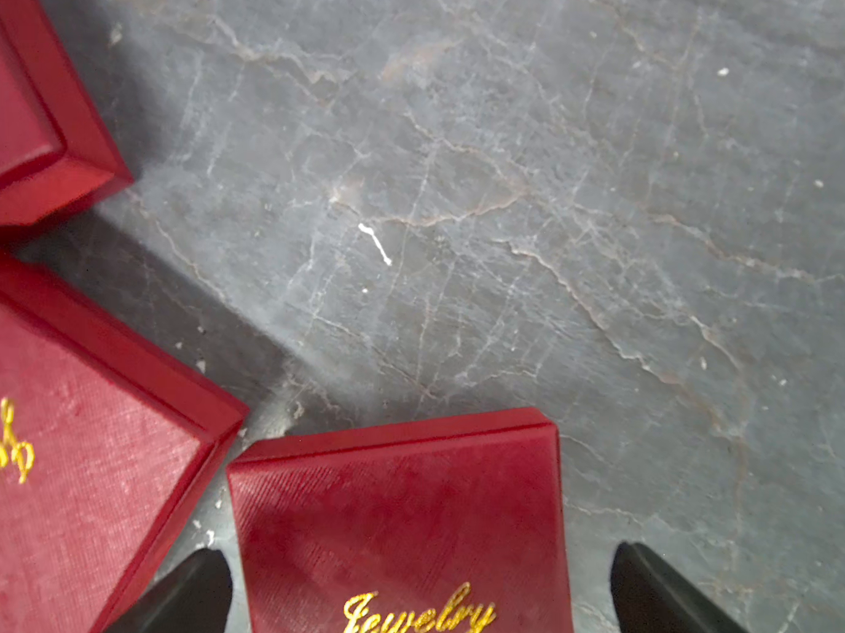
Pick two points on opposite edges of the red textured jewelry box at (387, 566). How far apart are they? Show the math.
Physical span ≈ 8.1 cm
Edge pixels: (244, 578), (565, 552)
Span in the image = √((565 - 244)² + (578 - 552)²) = 322 px
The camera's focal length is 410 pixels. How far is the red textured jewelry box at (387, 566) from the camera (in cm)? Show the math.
Depth = focal length · physical span / span in the image = 410 · 8.1 / 322 = 10.3 cm
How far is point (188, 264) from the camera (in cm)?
13.4
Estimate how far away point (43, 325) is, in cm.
10.1
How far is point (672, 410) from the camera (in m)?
0.139
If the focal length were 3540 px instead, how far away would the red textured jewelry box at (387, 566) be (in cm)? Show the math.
Depth = focal length · physical span / span in the image = 3540 · 8.1 / 322 = 89.0 cm
